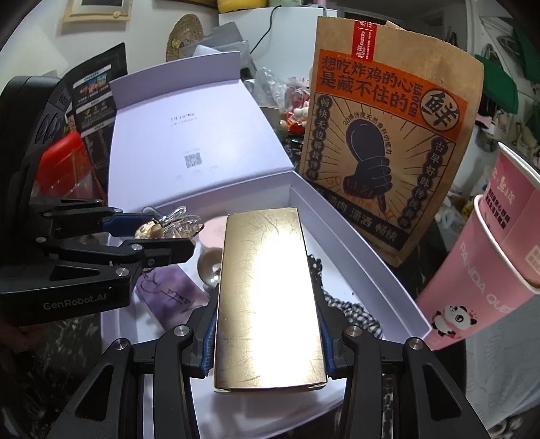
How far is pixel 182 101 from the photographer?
277mm

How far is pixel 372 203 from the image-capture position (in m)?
0.200

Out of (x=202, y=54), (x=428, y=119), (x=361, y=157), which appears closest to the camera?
(x=428, y=119)

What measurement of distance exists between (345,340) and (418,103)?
17.3cm

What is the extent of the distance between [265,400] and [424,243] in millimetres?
271

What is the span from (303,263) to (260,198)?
0.542 ft

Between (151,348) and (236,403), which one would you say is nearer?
(151,348)

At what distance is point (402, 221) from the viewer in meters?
0.183

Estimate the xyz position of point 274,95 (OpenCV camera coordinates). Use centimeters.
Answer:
(0.9, -23.9, 36.8)

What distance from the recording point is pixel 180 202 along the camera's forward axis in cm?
21.6

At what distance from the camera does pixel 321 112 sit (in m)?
0.191

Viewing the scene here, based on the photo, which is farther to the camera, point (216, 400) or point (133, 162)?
point (133, 162)

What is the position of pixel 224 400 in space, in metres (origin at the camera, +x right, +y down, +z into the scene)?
(-0.035, 0.139, 0.120)

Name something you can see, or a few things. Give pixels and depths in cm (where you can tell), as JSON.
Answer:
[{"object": "checked cloth", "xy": [346, 308]}, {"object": "flat gold box", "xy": [268, 294], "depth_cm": 9.2}]

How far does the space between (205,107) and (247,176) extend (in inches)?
5.57

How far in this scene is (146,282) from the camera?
0.595 ft

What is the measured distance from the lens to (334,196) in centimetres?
23.1

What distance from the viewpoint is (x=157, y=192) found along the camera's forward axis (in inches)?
8.30
